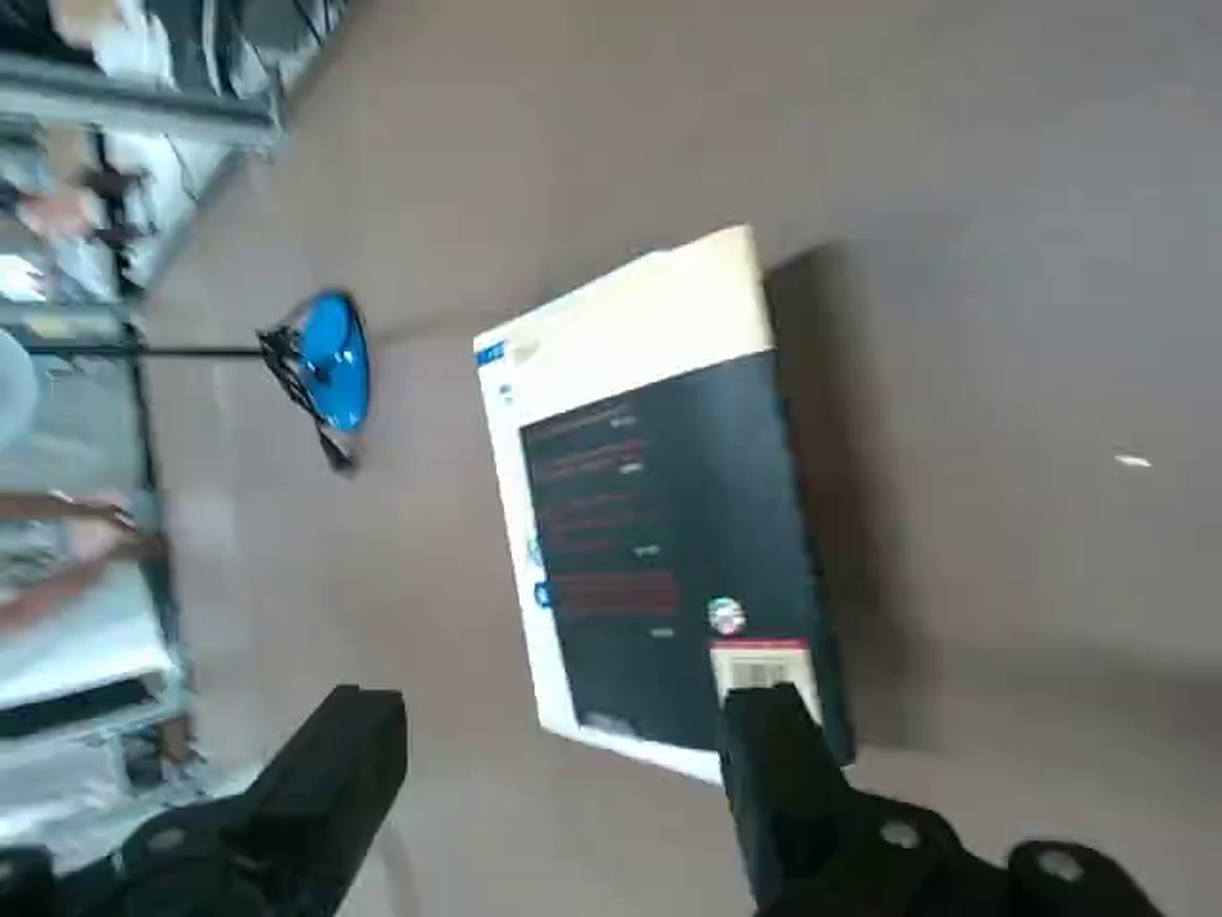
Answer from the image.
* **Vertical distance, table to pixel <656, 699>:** 5.7 centimetres
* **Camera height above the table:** 27.0 centimetres
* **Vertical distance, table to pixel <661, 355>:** 5.5 centimetres
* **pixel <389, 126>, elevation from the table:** 0.0 centimetres
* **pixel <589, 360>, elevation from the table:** 5.4 centimetres
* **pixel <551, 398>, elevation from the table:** 5.3 centimetres
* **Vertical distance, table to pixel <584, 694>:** 5.7 centimetres
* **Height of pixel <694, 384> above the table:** 5.4 centimetres
